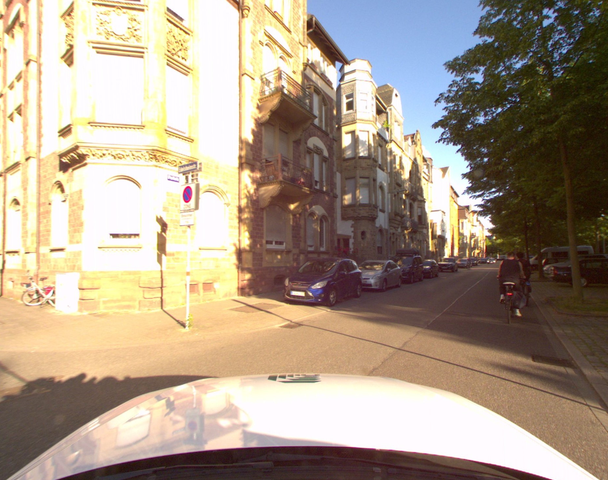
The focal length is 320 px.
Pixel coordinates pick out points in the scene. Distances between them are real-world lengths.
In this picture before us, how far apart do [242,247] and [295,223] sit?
3.76 metres

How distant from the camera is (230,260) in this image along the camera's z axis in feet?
38.9

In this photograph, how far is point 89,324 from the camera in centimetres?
727

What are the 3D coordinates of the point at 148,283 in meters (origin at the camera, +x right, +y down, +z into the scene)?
(-4.53, 1.24, 8.96)

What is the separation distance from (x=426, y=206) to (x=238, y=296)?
36427mm

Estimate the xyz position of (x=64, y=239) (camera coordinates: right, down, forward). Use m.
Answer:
(-8.39, -0.01, 10.73)

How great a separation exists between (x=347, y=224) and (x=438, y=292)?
34.2ft

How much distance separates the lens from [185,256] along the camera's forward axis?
10185 millimetres

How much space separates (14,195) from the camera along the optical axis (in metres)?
12.2

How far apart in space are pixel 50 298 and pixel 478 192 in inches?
925

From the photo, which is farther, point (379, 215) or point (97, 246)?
point (379, 215)

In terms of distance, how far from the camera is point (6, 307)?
974 centimetres

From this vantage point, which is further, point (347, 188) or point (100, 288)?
point (347, 188)

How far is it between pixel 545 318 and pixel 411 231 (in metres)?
26.8

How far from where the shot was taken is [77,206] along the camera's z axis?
9.26 metres

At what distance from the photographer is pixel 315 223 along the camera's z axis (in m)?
17.8

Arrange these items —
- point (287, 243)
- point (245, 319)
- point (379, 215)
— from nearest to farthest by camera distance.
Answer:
point (245, 319) → point (287, 243) → point (379, 215)

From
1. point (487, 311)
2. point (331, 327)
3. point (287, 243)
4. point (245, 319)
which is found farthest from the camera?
point (287, 243)

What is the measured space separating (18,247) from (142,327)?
9476 mm

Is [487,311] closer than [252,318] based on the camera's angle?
No

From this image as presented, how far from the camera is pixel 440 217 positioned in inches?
1953

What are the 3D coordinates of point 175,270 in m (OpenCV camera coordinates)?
(-4.07, 0.94, 9.84)

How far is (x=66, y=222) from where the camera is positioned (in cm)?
969
